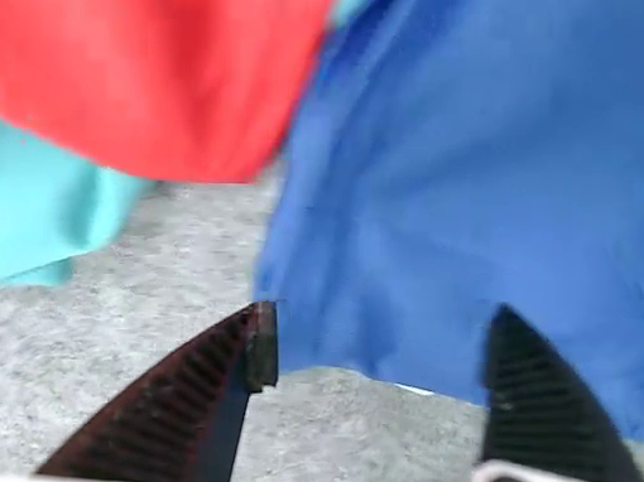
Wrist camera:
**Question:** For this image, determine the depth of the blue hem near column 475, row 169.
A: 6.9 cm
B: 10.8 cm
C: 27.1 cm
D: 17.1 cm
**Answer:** D

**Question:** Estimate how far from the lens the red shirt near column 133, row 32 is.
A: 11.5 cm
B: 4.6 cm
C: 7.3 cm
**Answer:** A

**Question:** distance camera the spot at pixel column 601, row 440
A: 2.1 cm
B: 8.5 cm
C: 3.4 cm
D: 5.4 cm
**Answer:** B

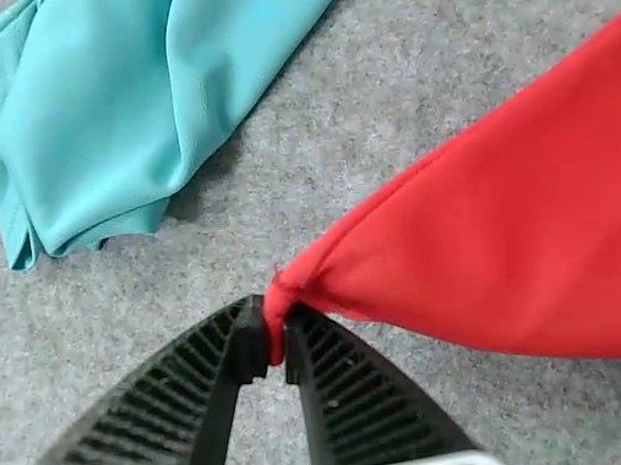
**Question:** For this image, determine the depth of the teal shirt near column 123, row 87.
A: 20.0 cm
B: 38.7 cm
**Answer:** A

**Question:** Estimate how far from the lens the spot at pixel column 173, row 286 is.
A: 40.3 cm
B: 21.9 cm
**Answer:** B

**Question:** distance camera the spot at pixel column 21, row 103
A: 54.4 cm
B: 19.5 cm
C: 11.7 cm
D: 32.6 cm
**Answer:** B

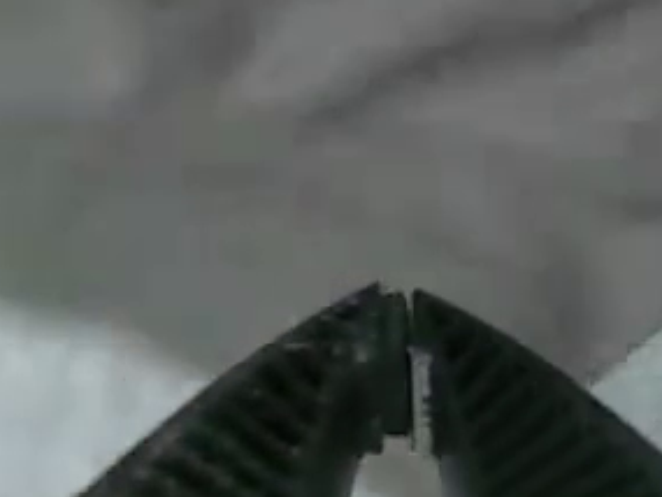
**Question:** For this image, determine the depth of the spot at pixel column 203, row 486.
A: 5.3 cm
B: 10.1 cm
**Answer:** B

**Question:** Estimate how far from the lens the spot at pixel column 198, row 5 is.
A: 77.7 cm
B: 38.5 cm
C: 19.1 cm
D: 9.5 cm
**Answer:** C

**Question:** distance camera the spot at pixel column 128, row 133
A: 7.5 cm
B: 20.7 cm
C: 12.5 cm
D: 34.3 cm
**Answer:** B

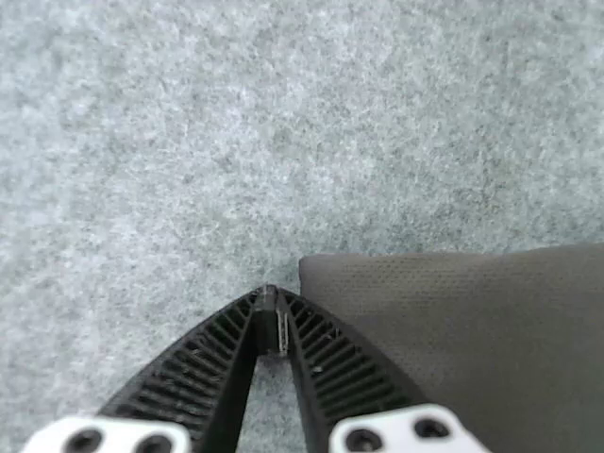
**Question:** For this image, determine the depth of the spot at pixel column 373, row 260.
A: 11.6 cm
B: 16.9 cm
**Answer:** A

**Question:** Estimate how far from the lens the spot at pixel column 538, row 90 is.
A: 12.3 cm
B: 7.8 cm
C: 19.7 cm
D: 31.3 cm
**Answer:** A

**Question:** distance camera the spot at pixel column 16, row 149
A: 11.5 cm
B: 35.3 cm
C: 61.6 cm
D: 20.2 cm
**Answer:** A

